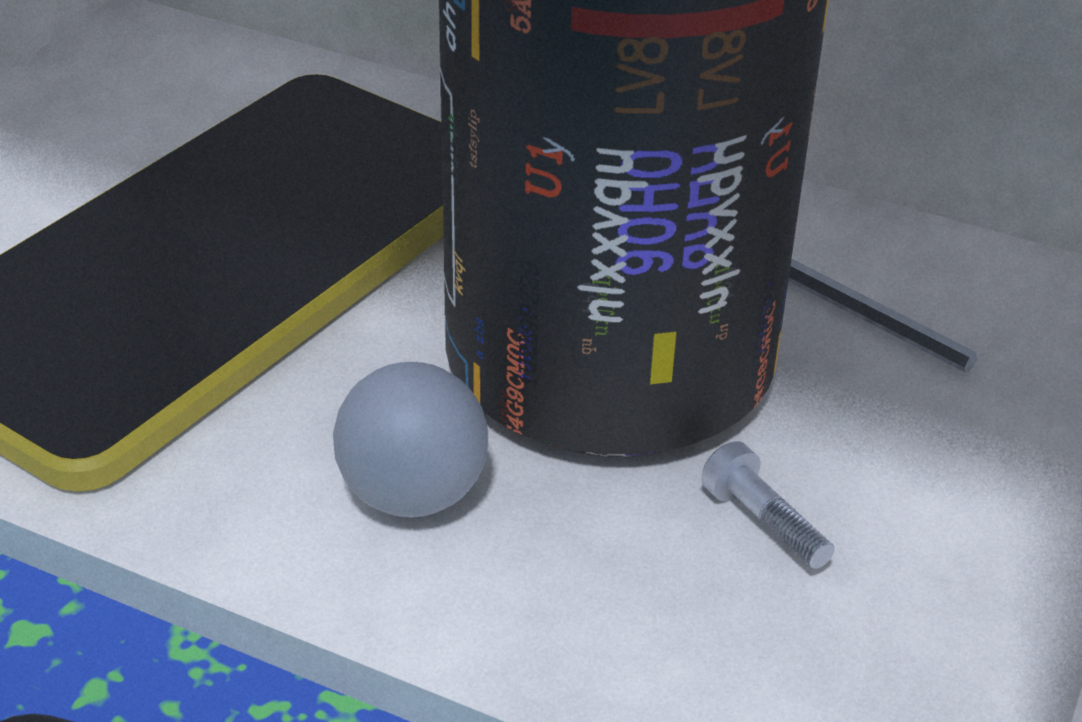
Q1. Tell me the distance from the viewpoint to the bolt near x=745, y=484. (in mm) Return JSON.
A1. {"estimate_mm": 321}

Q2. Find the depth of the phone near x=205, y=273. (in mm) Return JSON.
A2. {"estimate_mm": 368}

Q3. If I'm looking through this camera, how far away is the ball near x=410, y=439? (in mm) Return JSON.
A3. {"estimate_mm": 305}

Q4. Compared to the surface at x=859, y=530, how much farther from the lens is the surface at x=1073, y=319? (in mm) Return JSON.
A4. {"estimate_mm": 51}

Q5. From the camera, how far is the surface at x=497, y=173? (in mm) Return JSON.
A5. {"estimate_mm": 299}

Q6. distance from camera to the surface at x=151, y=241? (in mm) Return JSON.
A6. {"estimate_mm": 377}

